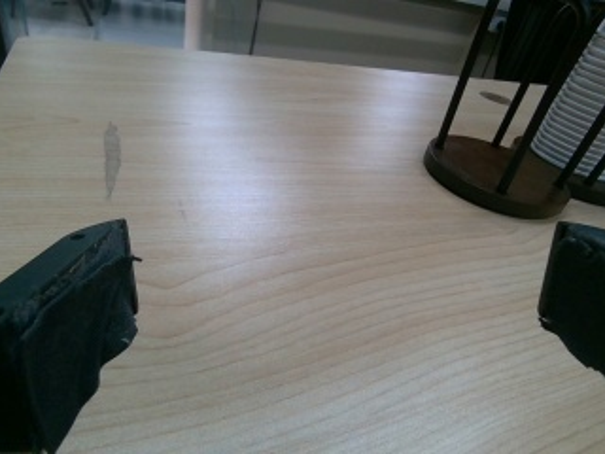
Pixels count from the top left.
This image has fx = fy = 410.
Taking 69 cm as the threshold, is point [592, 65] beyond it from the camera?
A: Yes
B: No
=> B
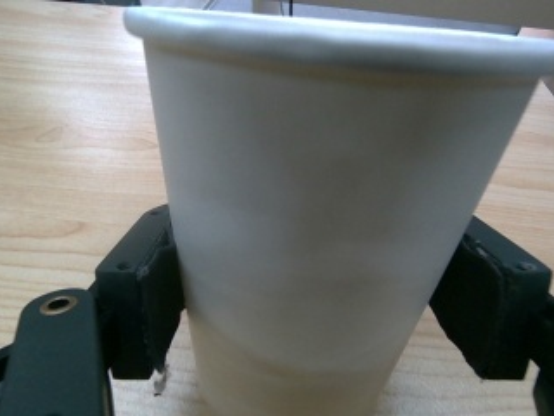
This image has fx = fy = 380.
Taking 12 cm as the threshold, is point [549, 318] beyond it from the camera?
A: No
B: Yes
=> A
